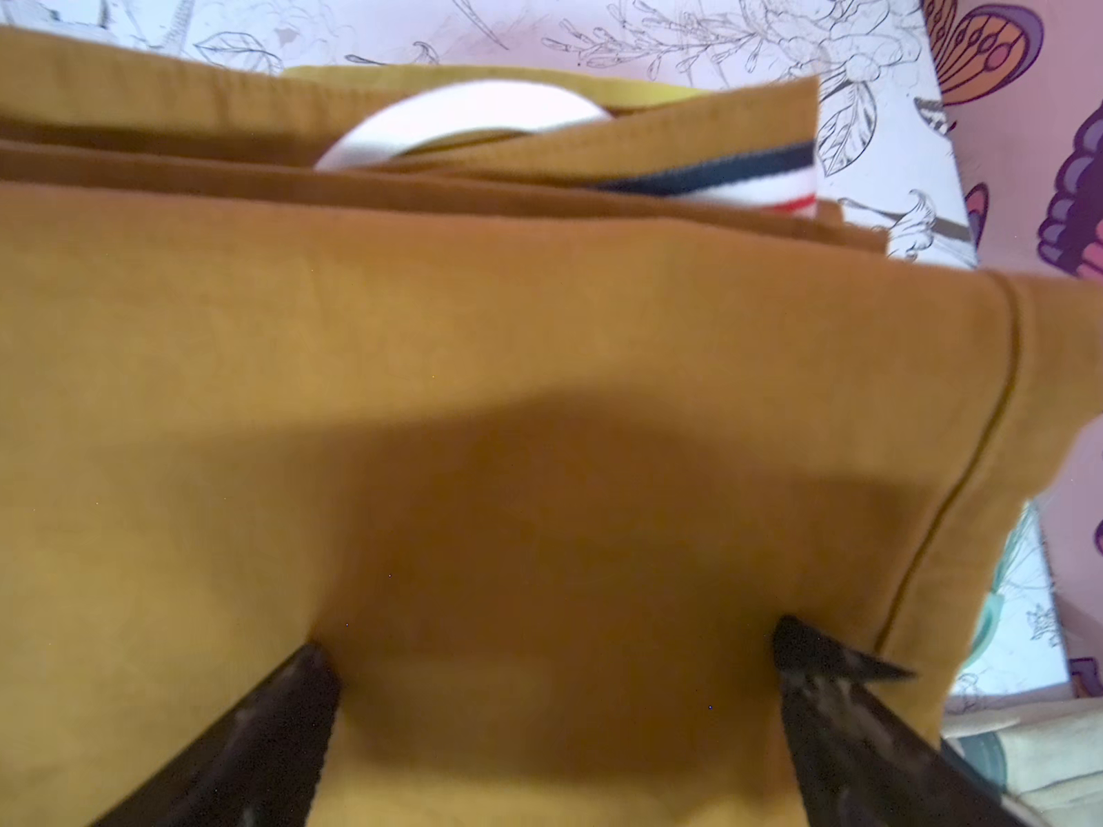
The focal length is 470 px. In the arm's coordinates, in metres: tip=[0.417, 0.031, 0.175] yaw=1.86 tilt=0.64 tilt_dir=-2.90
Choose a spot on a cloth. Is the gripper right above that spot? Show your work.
Cloth: pixel (1077, 756)
Spot straight below the gripper: (544, 559)
Error right in the image ≈ 0.277 m
Error up in the image ≈ -0.090 m
Image right, in the arm's axes = (cos(yaw), sin(yaw)) = (cos(1.86), sin(1.86)) = (-0.285, 0.958)
Image up, in the arm's axes = (-sin(yaw), cos(yaw)) = (-0.958, -0.285)
Move = error right · image right + error up · image up = 0.277 · (-0.285, 0.958) + (-0.090) · (-0.958, -0.285) = (0.007, 0.291) m
Target = tip + move = (0.417, 0.031) + (0.007, 0.291) = (0.424, 0.322) m
Length of the move = √(0.007² + 0.291²) = 0.291 m
Lined up (within 0.02 m)? 0.291 ≥ 0.02, so no
